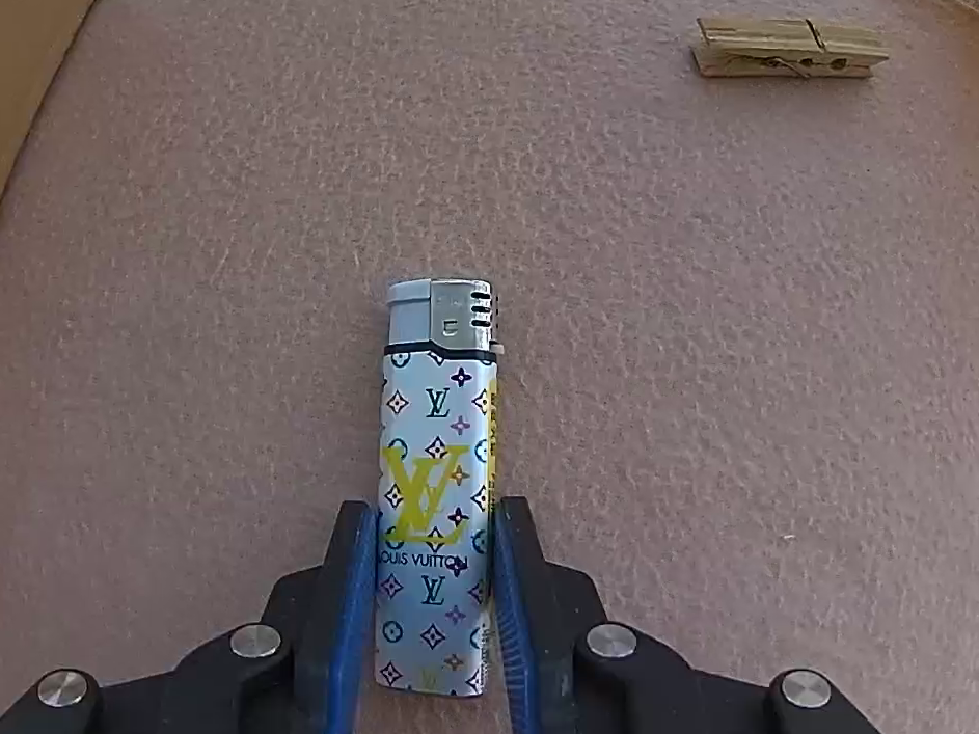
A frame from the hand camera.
Operator: Going from the bottom of the image toward the top, which do you get to later: the white lighter or the wooden clothespin? Format: JSON
Robot: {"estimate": "the wooden clothespin"}
Operator: If the white lighter should be pushed toward the wooden clothespin, do the fingers go on its left or right side in the camera image? Format: JSON
Robot: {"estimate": "left"}
Operator: Suppose the white lighter stays put and the wooden clothespin gets nudged toward it. Seen from the camera, does the wooden clothespin slide left or right? Format: JSON
Robot: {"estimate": "left"}
